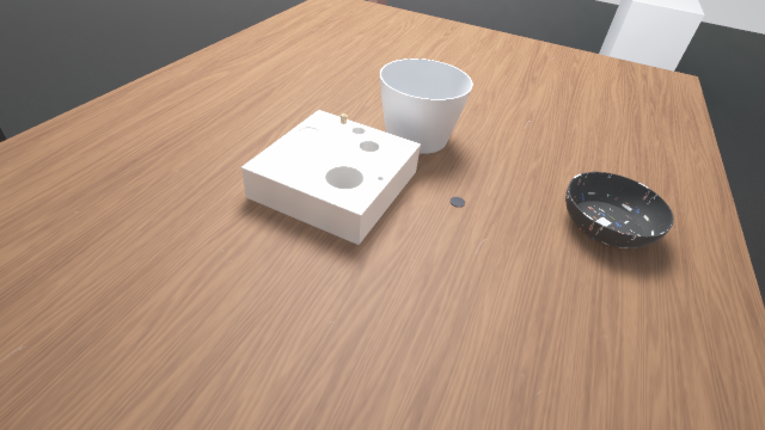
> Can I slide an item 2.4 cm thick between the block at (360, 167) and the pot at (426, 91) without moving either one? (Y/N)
Y
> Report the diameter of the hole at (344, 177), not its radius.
~5.4 cm
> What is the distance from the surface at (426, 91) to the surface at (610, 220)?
~39.0 cm
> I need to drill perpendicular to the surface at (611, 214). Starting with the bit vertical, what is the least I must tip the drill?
~0°
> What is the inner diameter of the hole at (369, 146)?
~3.2 cm
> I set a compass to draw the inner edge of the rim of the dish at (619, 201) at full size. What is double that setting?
~14.3 cm
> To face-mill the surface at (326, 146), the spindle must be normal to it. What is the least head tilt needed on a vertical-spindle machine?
~0°
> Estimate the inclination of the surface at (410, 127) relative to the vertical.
~11°
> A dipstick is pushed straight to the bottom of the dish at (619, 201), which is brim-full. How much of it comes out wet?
~4.3 cm
